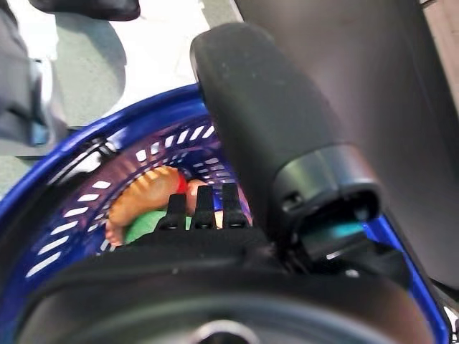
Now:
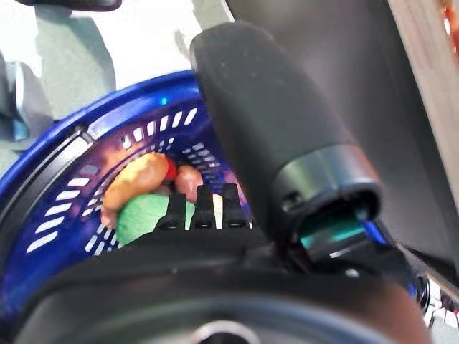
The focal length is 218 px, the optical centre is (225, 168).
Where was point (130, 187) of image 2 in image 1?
[139, 201]
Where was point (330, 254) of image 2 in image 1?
on the gripper
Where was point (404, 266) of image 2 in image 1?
on the gripper
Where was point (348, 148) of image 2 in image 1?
on the gripper
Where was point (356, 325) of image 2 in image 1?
on the gripper
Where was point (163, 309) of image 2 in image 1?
on the gripper
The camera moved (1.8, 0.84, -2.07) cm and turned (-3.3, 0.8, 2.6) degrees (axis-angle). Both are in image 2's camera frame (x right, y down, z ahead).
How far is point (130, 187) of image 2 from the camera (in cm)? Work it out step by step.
Match in image 1: (139, 201)
Lens distortion: small
Without the rotation = (139, 201) rotated by (3.3, -0.8, -2.6) degrees = (137, 192)
Disparity in x = 137 - 130 = 7 px, too small to triangulate
Estimated depth ~ 31.2 cm
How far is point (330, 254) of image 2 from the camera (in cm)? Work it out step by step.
Match in image 1: it moves with the camera, so can't triangulate
Estimated depth ~ 5.6 cm
